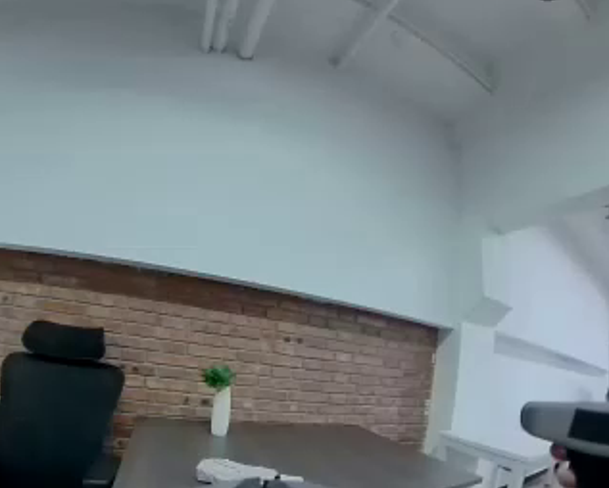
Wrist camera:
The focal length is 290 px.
<question>What's the z-distance of the black office chair from the camera?</question>
<answer>Around 26.3 in.</answer>
<question>What depth does the camera see the spot at pixel (356,383) at?</question>
<answer>Around 60.0 in.</answer>
<question>Give a pixel on the green plant, and its distance along the optical axis in inches.</question>
<answer>(216,402), 38.4 in</answer>
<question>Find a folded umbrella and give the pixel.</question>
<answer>This image doesn't seem to have a folded umbrella in it.</answer>
